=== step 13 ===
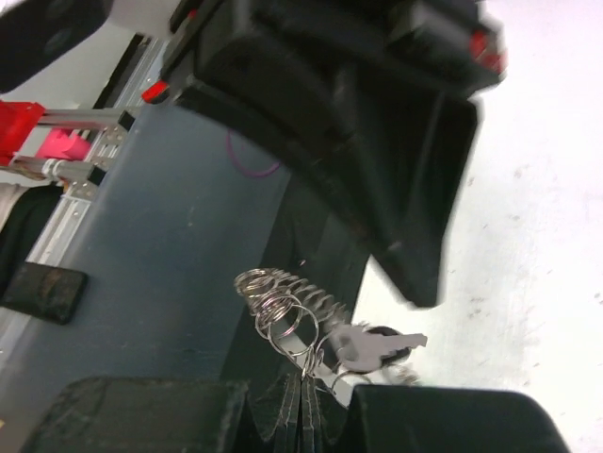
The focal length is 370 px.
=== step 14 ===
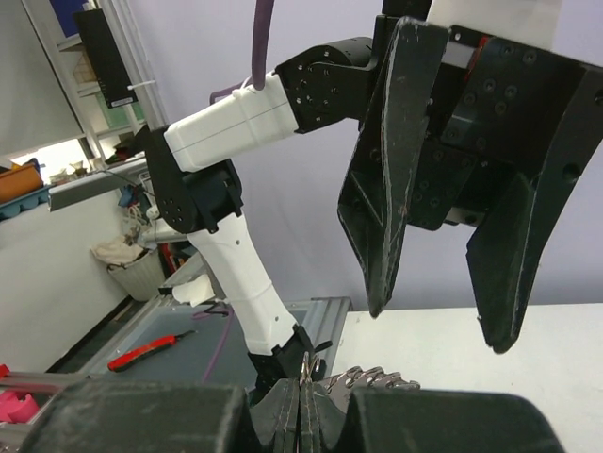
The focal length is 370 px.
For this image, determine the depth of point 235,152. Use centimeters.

37.2 cm

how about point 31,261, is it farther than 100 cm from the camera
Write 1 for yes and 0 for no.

1

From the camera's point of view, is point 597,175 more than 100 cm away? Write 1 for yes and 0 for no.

0

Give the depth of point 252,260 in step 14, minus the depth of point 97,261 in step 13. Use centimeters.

-8.9 cm

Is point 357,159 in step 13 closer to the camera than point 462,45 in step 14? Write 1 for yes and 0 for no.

1

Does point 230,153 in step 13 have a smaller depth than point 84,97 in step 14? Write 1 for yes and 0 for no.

1

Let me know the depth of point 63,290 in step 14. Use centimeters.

218.8 cm

